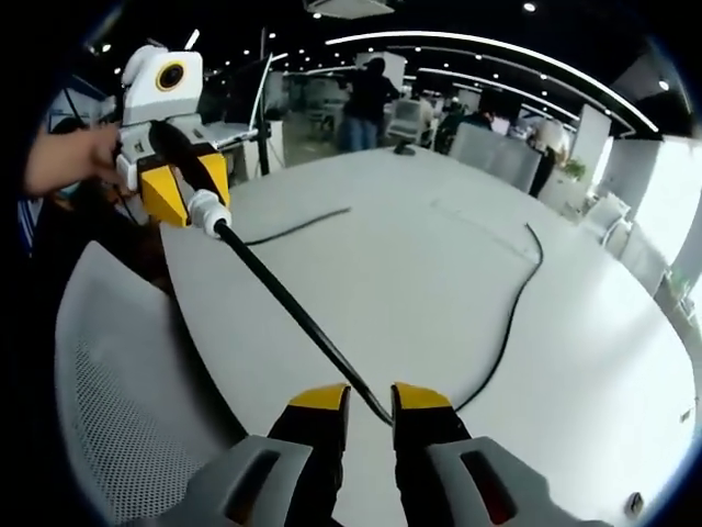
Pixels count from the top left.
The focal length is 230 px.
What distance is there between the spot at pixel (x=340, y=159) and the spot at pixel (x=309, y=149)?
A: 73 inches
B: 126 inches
B
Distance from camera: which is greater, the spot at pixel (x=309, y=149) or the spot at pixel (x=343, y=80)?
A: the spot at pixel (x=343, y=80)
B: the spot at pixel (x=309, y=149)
B
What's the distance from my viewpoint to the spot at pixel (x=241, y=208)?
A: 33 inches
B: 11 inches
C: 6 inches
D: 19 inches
D
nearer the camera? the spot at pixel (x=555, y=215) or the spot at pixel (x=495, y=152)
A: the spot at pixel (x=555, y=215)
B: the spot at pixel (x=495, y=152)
A
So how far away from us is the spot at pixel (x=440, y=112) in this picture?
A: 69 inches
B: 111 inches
B
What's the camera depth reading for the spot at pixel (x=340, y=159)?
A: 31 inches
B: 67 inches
A
